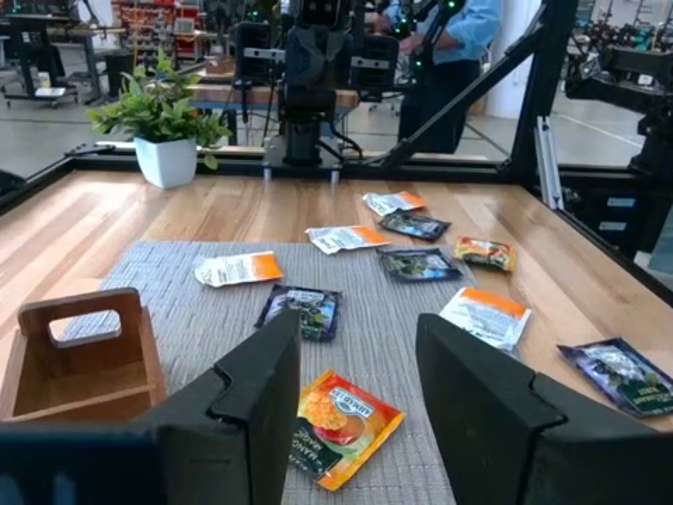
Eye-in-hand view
Is the yellow-red sachet located at column 342, row 418 at a distance of less than 5 in from the tips of the gripper fingers?
nope
